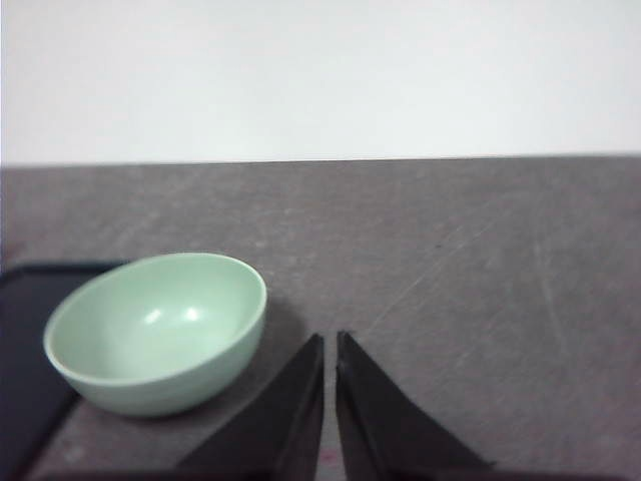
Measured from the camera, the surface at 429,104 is 68.3 cm away.
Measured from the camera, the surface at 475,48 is 64.3 cm away.
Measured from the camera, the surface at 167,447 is 26.8 cm away.
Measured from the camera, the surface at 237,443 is 7.3 cm away.
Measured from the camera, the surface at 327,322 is 36.4 cm away.
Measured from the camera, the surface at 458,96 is 67.5 cm away.
